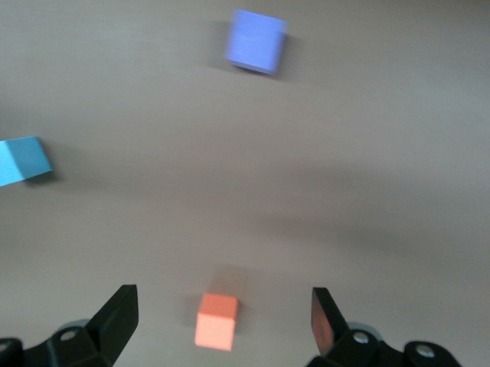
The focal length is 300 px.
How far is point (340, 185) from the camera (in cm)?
47.8
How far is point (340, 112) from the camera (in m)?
0.447
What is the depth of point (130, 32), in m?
0.428
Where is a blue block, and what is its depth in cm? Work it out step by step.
Position in the image: (23, 157)
Opposite edges: (15, 139), (26, 178)
Apparent size = sqrt((26 - 15)^2 + (178 - 139)^2) = 41 px
Real size: about 6.0 cm
Distance from the camera = focal length * real size / apparent size = 300 * 6.0 / 41 = 43.9 cm
